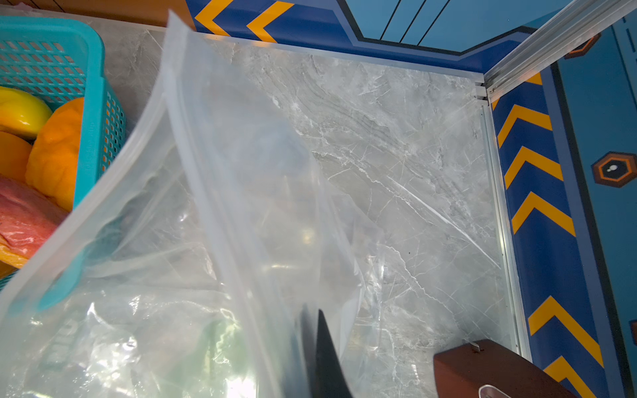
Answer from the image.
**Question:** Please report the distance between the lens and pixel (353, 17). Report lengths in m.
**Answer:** About 0.363 metres.

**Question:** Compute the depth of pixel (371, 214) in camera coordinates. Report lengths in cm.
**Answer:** About 35.1 centimetres.

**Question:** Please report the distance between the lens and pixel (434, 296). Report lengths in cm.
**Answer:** About 34.0 centimetres.

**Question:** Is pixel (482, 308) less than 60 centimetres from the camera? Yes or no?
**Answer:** Yes.

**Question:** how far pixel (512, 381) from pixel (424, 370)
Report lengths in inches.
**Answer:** About 3.8 inches.

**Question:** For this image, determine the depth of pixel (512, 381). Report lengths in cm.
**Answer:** About 26.0 centimetres.

